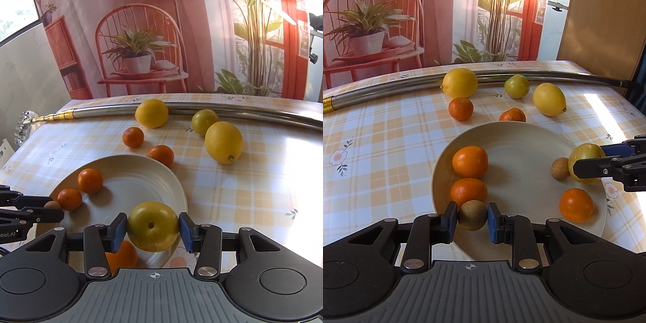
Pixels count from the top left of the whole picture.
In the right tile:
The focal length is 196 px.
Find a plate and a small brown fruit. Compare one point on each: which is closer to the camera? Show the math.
Plate: at (521, 140), depth ≈ 25.9 cm
Small brown fruit: at (472, 214), depth ≈ 13.8 cm
Depths: 13.8 < 25.9
Closer to the camera: small brown fruit
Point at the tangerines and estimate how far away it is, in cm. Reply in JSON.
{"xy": [470, 161], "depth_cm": 19.9}
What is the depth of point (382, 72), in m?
0.674
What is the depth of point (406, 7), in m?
0.506
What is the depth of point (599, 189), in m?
0.193
